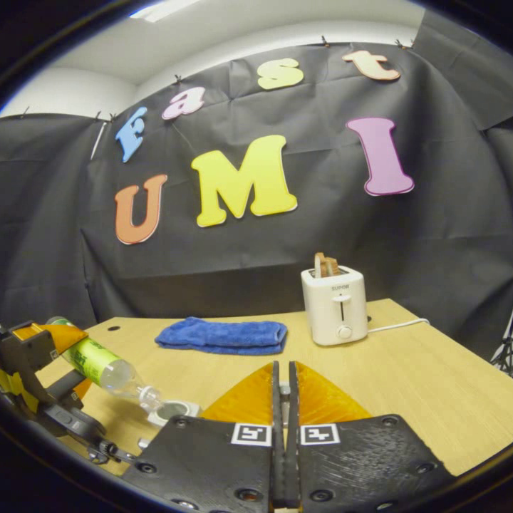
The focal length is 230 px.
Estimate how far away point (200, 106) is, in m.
0.748
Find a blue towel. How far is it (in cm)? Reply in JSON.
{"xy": [194, 333], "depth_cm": 51.4}
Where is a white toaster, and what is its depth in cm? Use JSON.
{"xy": [333, 293], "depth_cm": 43.3}
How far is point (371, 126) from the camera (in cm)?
55.7
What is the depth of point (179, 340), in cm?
49.3
